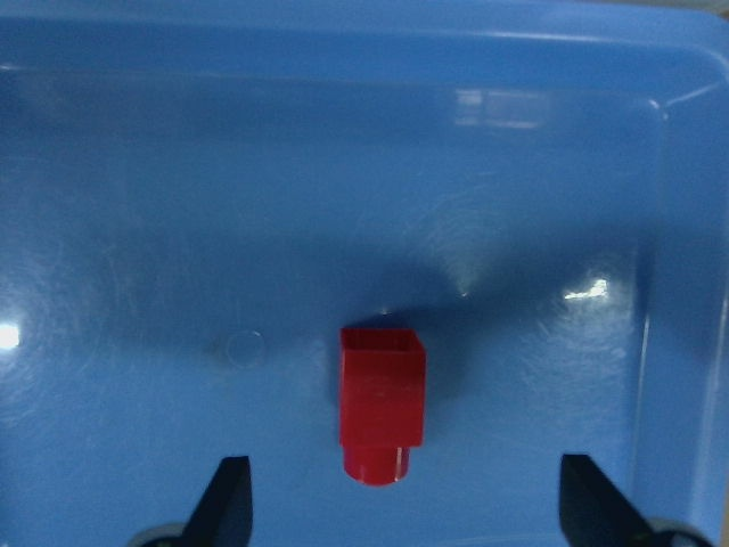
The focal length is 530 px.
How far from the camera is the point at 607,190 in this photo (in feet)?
0.71

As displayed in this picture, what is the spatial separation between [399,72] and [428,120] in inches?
0.85

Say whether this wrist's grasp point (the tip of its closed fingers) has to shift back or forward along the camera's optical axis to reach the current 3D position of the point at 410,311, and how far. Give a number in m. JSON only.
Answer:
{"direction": "forward", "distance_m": 0.058}

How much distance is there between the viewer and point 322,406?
0.22 m

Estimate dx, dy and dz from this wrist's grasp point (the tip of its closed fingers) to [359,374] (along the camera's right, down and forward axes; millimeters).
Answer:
(-15, -22, 31)

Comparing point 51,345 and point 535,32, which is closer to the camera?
point 535,32

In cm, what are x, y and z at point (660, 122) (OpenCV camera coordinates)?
(11.9, -6.2, 21.5)

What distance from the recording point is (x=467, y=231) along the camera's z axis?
0.707 ft

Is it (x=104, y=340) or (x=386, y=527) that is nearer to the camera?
(x=104, y=340)

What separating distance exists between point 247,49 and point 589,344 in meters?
0.18

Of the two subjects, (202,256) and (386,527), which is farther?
(386,527)

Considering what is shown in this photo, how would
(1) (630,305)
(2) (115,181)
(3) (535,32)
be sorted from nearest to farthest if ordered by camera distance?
(3) (535,32), (2) (115,181), (1) (630,305)

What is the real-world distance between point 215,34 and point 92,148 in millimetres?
68

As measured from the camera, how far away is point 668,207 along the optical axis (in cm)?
22.1

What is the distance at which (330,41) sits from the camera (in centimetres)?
17.4

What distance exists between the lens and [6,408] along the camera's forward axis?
21.0 centimetres

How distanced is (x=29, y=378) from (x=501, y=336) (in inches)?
7.59

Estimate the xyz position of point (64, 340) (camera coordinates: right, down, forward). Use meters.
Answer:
(-0.120, 0.027, 0.208)

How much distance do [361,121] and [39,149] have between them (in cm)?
12.1

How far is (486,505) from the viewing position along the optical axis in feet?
0.77

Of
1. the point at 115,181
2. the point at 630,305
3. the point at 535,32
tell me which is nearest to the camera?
the point at 535,32

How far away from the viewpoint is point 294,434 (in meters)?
0.22

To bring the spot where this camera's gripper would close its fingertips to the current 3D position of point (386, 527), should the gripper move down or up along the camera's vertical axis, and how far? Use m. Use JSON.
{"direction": "down", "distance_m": 0.054}

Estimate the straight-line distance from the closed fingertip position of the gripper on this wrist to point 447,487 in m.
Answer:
0.08

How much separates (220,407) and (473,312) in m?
0.11

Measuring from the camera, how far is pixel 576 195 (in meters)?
0.22

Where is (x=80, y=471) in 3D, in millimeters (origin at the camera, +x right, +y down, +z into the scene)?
(-119, 82, 217)
